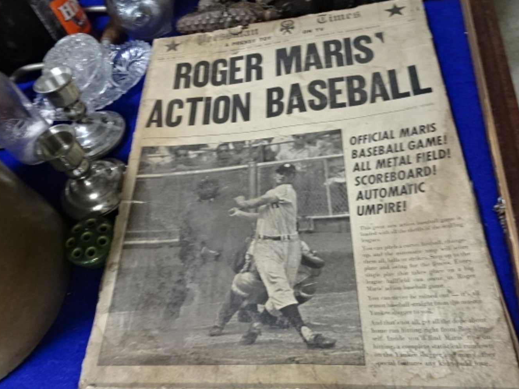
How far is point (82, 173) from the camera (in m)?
0.444
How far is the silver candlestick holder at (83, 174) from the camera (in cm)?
49.1
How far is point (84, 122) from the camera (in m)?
0.482
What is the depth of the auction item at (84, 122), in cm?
52.9
